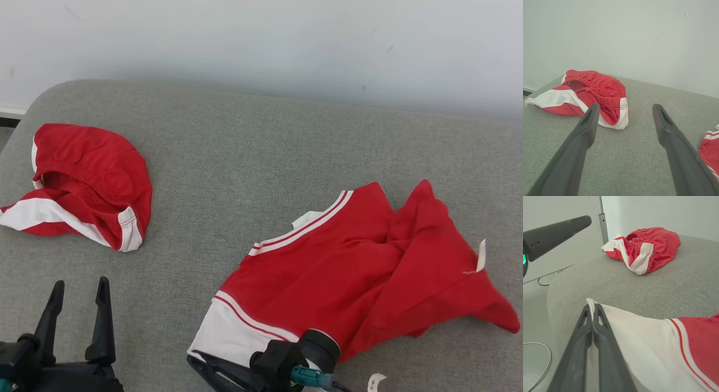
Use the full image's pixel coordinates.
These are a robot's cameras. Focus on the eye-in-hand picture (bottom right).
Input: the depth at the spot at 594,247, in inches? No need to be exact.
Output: About 44 inches from the camera.
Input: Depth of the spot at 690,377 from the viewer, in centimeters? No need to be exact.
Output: About 12 centimeters from the camera.
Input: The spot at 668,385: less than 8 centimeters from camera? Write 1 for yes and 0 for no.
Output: 0
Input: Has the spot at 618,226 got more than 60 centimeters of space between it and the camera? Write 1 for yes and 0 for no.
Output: 1
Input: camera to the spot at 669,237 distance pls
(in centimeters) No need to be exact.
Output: I'd estimate 34 centimeters.
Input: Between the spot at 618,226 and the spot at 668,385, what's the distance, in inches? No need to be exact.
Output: 48 inches
